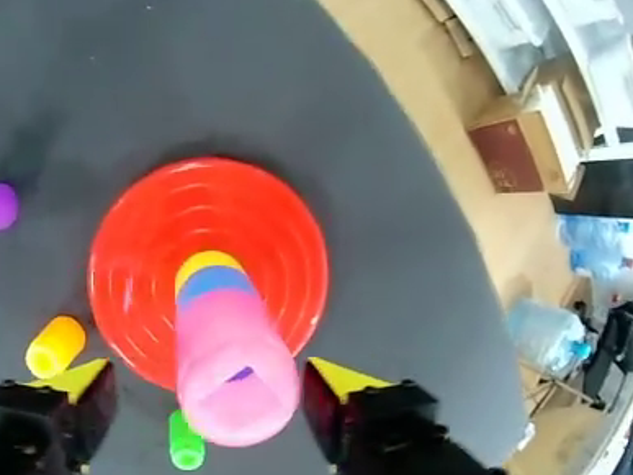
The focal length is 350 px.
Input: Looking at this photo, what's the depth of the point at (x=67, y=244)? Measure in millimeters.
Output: 200 mm from the camera.
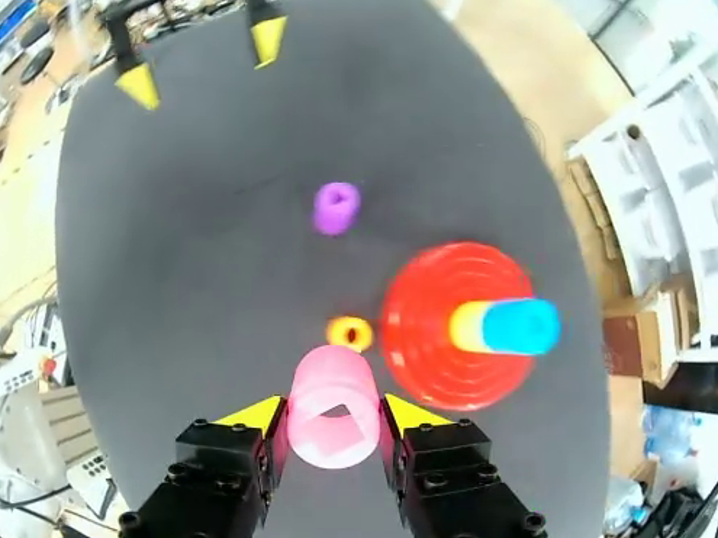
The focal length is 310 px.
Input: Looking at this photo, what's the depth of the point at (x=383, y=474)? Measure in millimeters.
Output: 268 mm from the camera.
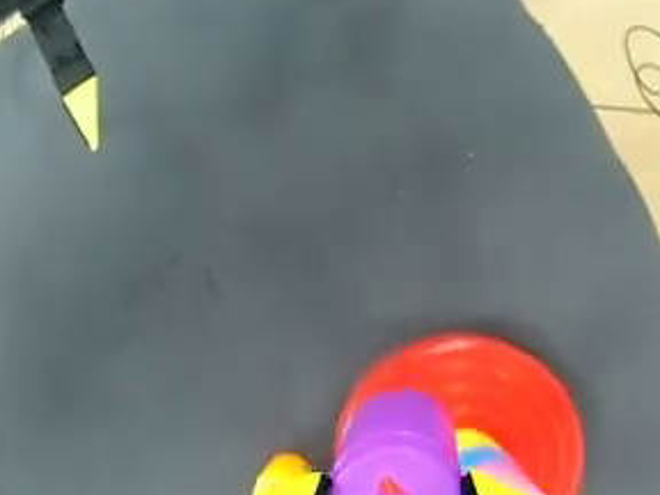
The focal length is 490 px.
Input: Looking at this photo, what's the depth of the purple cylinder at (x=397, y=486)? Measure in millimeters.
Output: 97 mm from the camera.
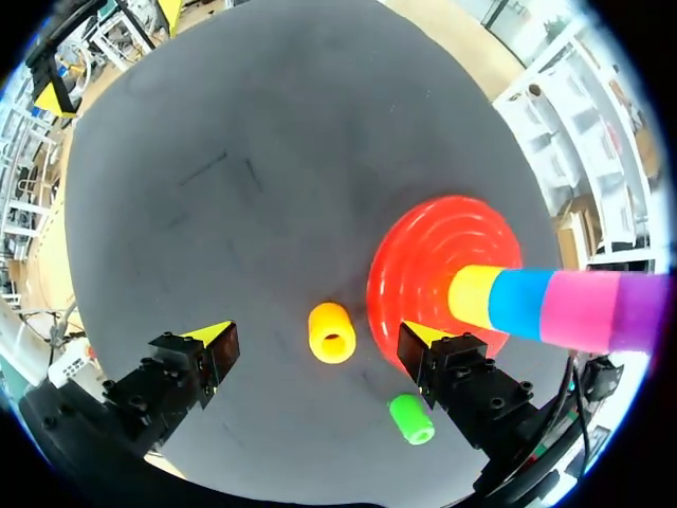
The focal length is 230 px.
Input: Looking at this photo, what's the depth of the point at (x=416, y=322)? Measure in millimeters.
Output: 156 mm from the camera.
